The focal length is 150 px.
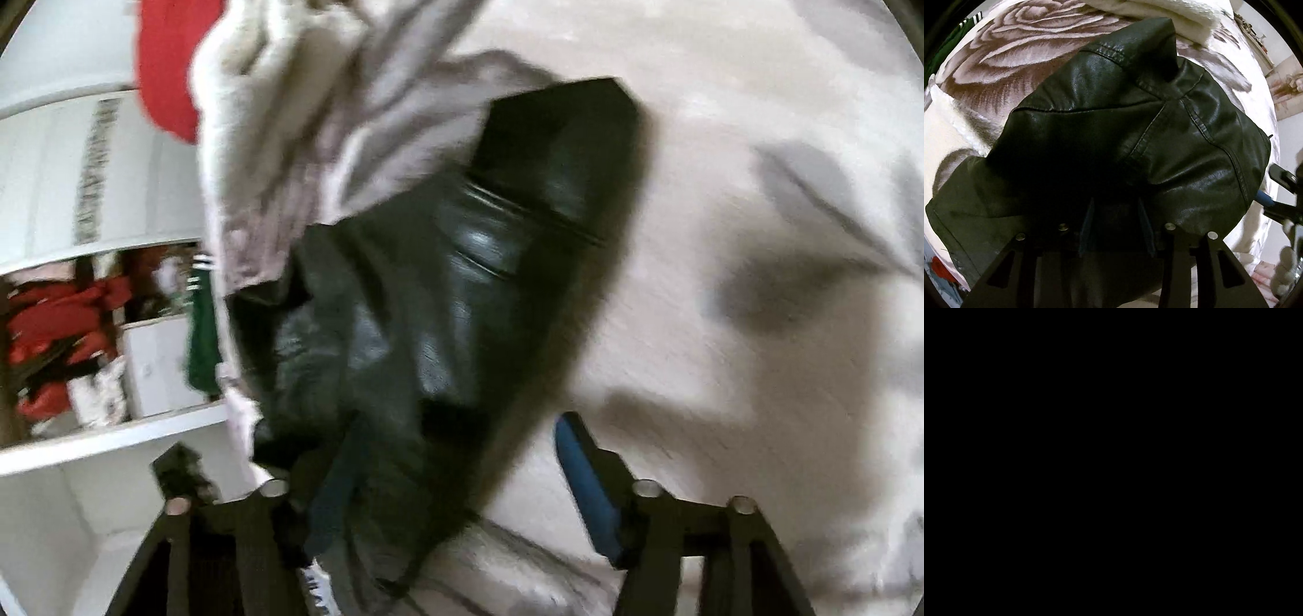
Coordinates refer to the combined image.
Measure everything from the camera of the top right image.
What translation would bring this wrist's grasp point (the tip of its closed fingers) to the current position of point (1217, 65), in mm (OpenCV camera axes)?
(182, -197, 38)

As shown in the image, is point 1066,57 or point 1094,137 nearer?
point 1094,137

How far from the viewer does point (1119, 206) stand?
10.7 centimetres

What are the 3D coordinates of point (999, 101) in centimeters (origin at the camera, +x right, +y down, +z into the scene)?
(-13.8, -7.0, 12.9)

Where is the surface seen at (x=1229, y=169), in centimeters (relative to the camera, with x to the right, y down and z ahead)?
(11.7, 1.1, 11.3)

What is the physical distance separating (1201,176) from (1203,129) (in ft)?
0.154

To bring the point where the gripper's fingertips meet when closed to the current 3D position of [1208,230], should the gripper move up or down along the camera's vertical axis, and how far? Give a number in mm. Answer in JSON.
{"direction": "down", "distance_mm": 31}

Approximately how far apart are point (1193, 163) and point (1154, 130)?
46 millimetres

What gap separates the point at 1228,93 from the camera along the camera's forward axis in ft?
0.537

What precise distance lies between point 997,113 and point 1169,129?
18.9cm

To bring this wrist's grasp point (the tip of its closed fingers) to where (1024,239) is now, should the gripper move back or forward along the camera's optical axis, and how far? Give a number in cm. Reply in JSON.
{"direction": "back", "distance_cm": 6.9}

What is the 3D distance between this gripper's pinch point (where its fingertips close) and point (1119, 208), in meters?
0.025

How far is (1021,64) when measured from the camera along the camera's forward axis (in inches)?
5.41

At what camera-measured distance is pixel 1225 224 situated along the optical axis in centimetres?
10.3

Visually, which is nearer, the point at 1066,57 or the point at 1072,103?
the point at 1072,103

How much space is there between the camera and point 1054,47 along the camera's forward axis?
0.145 meters

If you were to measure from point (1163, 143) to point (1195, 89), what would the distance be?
0.083 meters

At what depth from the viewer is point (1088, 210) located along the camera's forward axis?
0.310 feet

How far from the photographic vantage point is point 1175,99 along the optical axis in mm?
126

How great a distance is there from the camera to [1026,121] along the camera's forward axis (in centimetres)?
10.1

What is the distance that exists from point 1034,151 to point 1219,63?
310mm

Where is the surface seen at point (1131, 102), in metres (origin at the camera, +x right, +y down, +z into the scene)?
(0.016, -0.047, 0.118)

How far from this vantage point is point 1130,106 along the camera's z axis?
11.7 centimetres

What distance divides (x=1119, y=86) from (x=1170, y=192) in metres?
0.099
